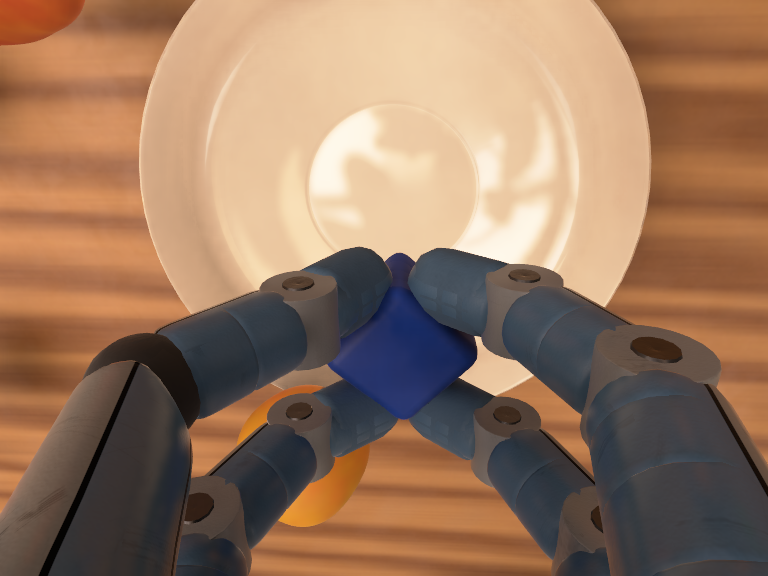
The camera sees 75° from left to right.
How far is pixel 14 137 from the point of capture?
0.373 m

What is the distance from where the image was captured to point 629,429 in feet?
0.209

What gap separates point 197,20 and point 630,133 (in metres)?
0.260

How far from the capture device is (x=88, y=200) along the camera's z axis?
15.34 inches

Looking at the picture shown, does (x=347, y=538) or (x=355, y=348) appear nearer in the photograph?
(x=355, y=348)

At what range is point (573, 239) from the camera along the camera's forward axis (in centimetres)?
35.6

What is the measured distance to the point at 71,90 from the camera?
0.357 m

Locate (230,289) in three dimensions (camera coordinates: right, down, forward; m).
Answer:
(-0.116, 0.001, 0.378)

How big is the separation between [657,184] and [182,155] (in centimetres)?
33.3

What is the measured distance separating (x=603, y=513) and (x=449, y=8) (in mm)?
316

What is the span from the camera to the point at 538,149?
340 millimetres

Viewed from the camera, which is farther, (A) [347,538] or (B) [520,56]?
(A) [347,538]

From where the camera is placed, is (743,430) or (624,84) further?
(624,84)

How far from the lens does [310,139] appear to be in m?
0.353

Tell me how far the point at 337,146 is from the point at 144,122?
0.406 ft

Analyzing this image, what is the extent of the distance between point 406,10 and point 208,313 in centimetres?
28.3

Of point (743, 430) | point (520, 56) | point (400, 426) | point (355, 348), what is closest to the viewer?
point (743, 430)

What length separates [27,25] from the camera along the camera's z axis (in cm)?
23.6

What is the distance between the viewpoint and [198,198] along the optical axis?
35.5cm

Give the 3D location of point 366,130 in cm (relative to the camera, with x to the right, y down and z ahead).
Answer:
(-1.2, -11.0, 35.1)

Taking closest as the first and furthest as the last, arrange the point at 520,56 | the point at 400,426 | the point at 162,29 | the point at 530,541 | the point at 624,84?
1. the point at 624,84
2. the point at 520,56
3. the point at 162,29
4. the point at 400,426
5. the point at 530,541

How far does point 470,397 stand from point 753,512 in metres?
0.080

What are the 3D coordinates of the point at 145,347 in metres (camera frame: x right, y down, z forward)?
(-0.039, 0.010, 0.081)
